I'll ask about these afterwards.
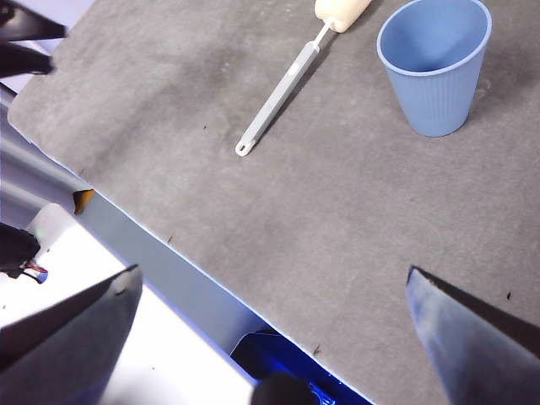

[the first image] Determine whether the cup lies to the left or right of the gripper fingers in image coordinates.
Right

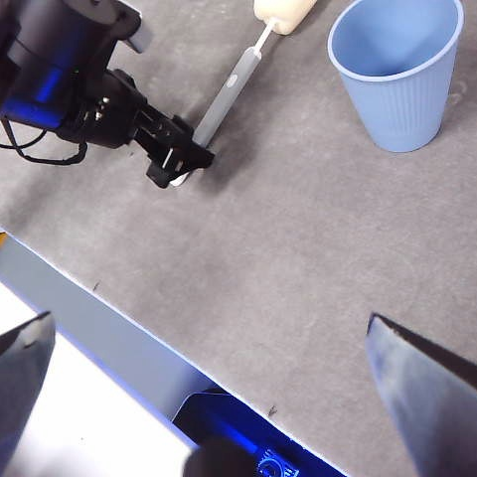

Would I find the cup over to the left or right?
Right

